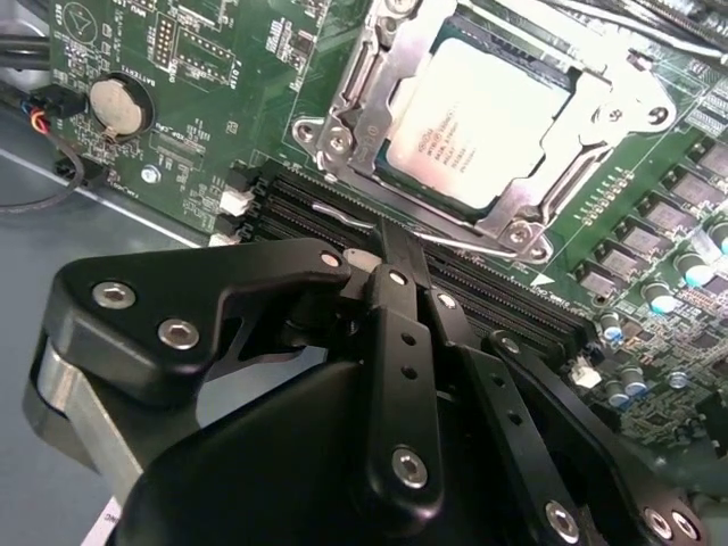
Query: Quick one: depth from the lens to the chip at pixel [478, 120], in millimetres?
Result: around 137 mm
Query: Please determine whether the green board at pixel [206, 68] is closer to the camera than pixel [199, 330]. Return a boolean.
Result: false
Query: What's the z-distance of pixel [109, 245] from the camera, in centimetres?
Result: around 17.2 cm
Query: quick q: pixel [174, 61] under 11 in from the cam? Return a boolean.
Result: true
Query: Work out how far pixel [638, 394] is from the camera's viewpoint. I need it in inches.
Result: around 7.6 in
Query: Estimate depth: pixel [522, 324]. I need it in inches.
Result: around 7.2 in
